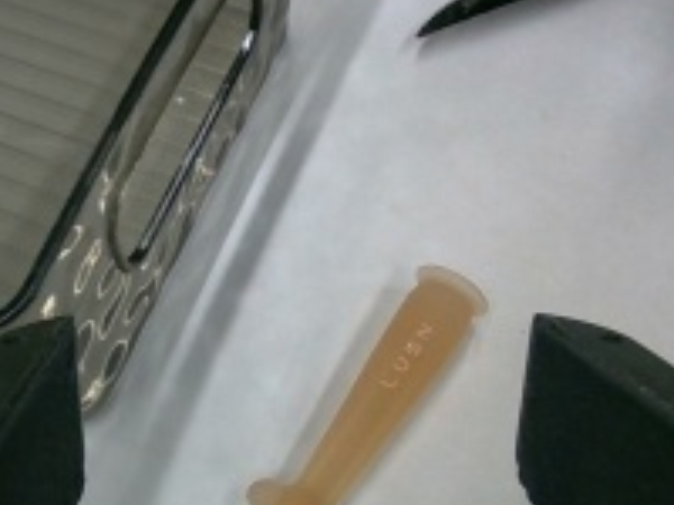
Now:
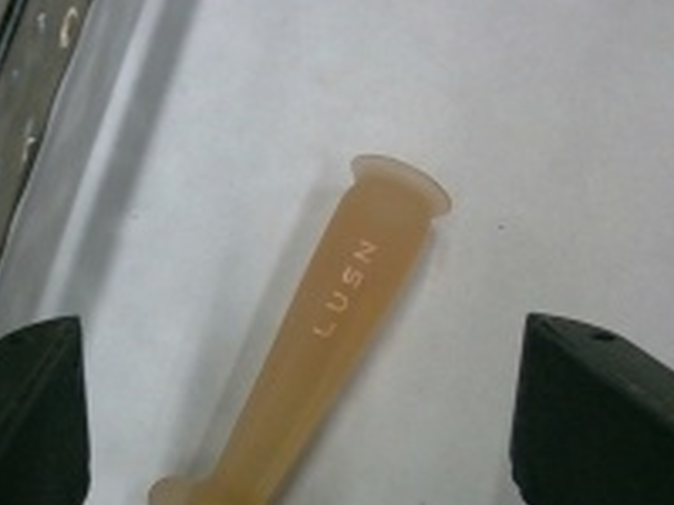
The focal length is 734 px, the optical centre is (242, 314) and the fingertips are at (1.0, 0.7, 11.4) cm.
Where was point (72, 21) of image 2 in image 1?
[224, 149]
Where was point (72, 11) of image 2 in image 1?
[226, 139]
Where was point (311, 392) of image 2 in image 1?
[375, 429]
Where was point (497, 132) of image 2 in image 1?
[525, 262]
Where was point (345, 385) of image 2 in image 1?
[398, 432]
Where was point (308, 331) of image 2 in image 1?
[377, 382]
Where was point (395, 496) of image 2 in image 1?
out of view
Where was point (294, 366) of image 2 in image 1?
[364, 409]
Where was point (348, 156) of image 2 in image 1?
[413, 266]
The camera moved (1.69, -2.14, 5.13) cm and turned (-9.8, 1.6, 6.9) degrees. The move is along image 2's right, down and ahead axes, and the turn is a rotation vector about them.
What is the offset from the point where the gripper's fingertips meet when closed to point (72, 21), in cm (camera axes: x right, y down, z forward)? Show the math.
In image 1: (224, 149)
Lens distortion: small
Without the rotation = (224, 149) rotated by (9.8, -1.6, -6.9) degrees = (173, 15)
Shift in x = 173 − 72 = 101 px
Pixels from centre = 173 − 242 = -69 px
Depth = (focal length × move right − pixels from centre × move ahead) / shift = (734 × 1.69 − (-69) × 5.13) / 101 = (1240.46 − (-353.97)) / 101 = 1594.43 / 101 = 15.8 cm
Right of the camera = (x − centre x) × depth / focal length = (72 − 242) × 15.8 / 734 = -3.7 cm
Down from the camera = (y − centre y) × depth / focal length = (21 − 314) × 15.8 / 734 = -6.3 cm
Offset = (right, down, depth) − fingertips = (-3.7, -6.3, 15.8) − (1.0, 0.7, 11.4) = (-4.7, -7.0, 4.4) cm
Would the fingertips close on that exact spot? no
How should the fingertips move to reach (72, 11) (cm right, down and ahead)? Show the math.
In image 1: (226, 139)
Lens distortion: small
Without the rotation = (226, 139) rotated by (9.8, -1.6, -6.9) degrees = (174, 4)
Shift in x = 174 − 72 = 102 px
Pixels from centre = 174 − 242 = -68 px
Depth = (focal length × move right − pixels from centre × move ahead) / shift = (734 × 1.69 − (-68) × 5.13) / 102 = (1240.46 − (-348.84)) / 102 = 1589.3 / 102 = 15.6 cm
Right of the camera = (x − centre x) × depth / focal length = (72 − 242) × 15.6 / 734 = -3.6 cm
Down from the camera = (y − centre y) × depth / focal length = (11 − 314) × 15.6 / 734 = -6.4 cm
Offset = (right, down, depth) − fingertips = (-3.6, -6.4, 15.6) − (1.0, 0.7, 11.4) = (-4.6, -7.1, 4.2) cm
Would the fingertips close on that exact spot? no
